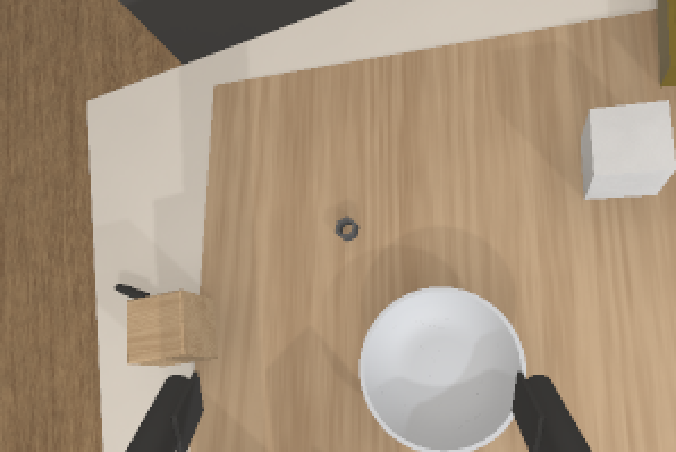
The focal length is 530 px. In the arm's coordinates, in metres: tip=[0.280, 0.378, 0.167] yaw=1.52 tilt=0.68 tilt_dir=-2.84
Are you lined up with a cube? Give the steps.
Cube: at (627, 151)
Going straight down, the gripper lands at: (454, 388)
Offset right in the image: about 0.114 m
Offset up in the image: about 0.141 m
Image right, in the arm's axes = (cos(yaw), sin(yaw)) = (cos(1.52), sin(1.52)) = (0.051, 0.999)
Image up, in the arm's axes = (-sin(yaw), cos(yaw)) = (-0.999, 0.051)
Move = offset right * image right + offset up * image up = 0.114 * (0.051, 0.999) + 0.141 * (-0.999, 0.051) = (-0.135, 0.121) m
Target = tip + move = (0.280, 0.378) + (-0.135, 0.121) = (0.145, 0.499) m
Length of the move = sqrt((-0.135)^2 + 0.121^2) = 0.181 m
Lined up (within 0.02 m)? 0.181 >= 0.02, so no
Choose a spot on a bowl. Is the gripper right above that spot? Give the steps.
Bowl: at (441, 371)
Going straight down, the gripper lands at: (454, 388)
Offset right in the image: about -0.009 m
Offset up in the image: about 0.012 m
Image right, in the arm's axes = (cos(yaw), sin(yaw)) = (cos(1.52), sin(1.52)) = (0.051, 0.999)
Image up, in the arm's axes = (-sin(yaw), cos(yaw)) = (-0.999, 0.051)
Move = offset right * image right + offset up * image up = -0.009 * (0.051, 0.999) + 0.012 * (-0.999, 0.051) = (-0.012, -0.008) m
Target = tip + move = (0.280, 0.378) + (-0.012, -0.008) = (0.268, 0.370) m
Length of the move = sqrt((-0.012)^2 + (-0.008)^2) = 0.014 m
Lined up (within 0.02 m)? 0.014 < 0.02, so yes
